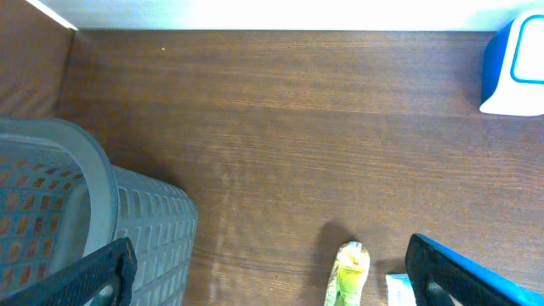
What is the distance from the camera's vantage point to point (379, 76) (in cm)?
46.8

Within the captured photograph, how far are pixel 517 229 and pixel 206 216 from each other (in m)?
0.474

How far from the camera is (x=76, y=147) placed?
0.206 meters

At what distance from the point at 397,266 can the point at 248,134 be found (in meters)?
0.314

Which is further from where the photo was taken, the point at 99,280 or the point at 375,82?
the point at 375,82

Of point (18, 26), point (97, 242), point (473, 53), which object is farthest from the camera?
point (18, 26)

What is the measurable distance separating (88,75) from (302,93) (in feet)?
1.417

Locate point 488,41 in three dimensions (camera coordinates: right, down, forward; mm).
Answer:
(356, -186, 451)

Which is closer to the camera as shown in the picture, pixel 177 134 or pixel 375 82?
pixel 375 82

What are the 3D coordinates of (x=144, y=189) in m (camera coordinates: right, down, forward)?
(-0.139, 0.038, 0.298)

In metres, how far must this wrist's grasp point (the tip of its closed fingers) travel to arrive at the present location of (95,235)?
0.163

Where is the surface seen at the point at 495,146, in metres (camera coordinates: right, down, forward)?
(0.343, -0.011, 0.422)

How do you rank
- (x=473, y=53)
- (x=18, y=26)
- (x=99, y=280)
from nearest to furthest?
(x=99, y=280)
(x=473, y=53)
(x=18, y=26)

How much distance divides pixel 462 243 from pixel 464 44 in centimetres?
32.2

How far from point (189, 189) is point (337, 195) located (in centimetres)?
24.9

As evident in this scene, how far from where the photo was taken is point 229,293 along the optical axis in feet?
1.437

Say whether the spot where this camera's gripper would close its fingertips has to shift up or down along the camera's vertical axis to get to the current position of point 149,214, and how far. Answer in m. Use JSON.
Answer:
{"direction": "down", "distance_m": 0.029}

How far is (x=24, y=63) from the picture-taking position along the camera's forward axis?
0.496 m

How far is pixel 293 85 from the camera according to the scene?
1.597 feet

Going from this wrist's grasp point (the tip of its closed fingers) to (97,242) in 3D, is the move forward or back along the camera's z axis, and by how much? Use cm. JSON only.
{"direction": "forward", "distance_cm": 10.0}

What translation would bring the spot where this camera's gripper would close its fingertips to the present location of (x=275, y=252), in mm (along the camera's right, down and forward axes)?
(5, 123, 345)

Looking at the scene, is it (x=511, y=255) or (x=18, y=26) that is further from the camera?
(x=18, y=26)

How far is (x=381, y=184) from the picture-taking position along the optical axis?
43.6 centimetres

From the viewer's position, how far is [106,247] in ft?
0.273

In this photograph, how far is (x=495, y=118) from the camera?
429mm

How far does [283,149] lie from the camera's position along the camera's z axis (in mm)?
469

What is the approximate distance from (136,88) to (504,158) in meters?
0.642
